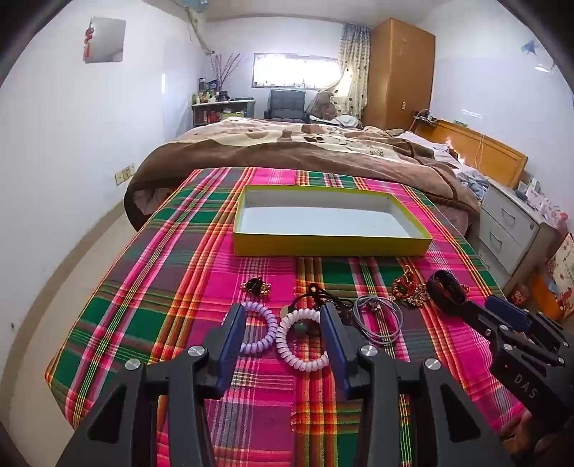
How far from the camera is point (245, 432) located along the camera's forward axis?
11.6 centimetres

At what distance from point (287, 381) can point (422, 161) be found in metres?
1.468

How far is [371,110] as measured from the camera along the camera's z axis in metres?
2.139

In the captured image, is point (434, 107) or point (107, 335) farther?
point (434, 107)

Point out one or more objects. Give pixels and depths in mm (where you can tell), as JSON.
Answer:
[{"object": "pink spiral band", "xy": [305, 359]}, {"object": "plaid table", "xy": [144, 287], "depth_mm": 210}, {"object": "black-gold ornament", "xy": [255, 286], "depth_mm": 218}, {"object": "purple spiral band", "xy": [257, 329]}, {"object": "empty yellow box", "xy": [330, 246], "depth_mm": 263}, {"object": "black wristband", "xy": [445, 289]}]

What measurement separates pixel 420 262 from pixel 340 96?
2944mm

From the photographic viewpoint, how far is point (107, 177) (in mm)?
1114

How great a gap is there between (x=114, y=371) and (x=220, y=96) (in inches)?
118.06

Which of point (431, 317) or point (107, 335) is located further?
point (431, 317)

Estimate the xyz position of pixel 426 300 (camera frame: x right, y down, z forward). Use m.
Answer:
(0.171, 0.059, 0.222)

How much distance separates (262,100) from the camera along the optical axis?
2.457 meters

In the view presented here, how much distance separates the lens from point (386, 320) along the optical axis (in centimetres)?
20.2

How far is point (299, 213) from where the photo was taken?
0.354m

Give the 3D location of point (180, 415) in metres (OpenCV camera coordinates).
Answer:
(-0.029, 0.046, 0.043)

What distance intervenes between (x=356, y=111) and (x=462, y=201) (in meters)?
2.284

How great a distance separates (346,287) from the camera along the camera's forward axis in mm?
237

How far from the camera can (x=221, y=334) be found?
83 mm

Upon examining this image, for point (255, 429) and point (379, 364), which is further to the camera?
point (255, 429)
